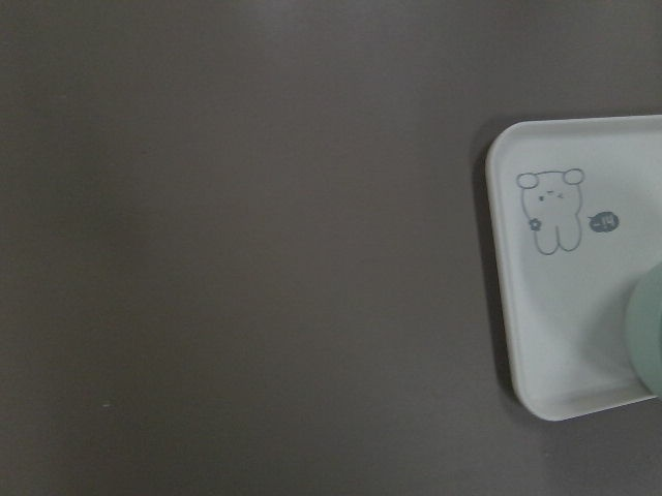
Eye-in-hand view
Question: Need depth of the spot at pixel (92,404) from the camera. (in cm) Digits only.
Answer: 28.7

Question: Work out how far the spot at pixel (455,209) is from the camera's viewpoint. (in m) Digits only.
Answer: 0.347

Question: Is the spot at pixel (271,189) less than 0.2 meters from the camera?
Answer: no

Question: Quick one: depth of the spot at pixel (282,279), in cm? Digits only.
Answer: 31.6

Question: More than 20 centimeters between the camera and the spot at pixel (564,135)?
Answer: yes

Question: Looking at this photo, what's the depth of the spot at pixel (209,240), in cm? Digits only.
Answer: 30.4

